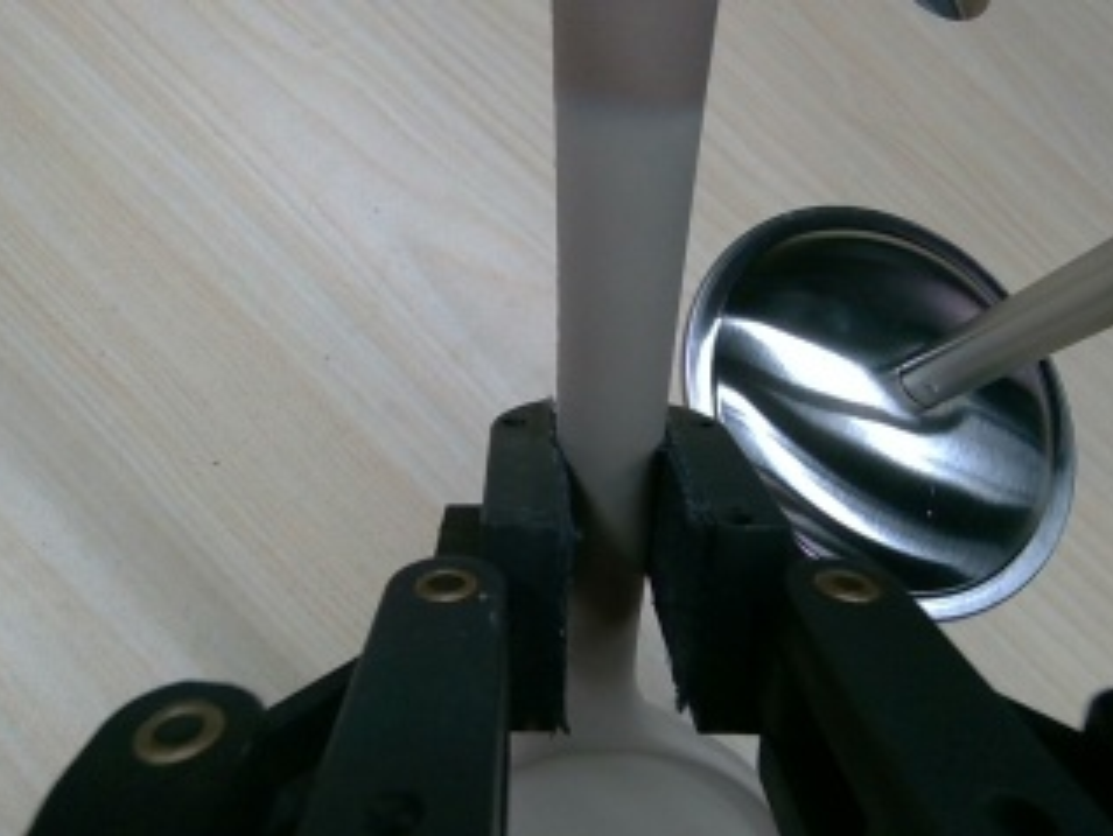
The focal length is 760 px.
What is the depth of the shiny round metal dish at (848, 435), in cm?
25.5
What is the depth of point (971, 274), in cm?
28.3
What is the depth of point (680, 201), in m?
0.073
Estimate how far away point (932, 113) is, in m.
0.311
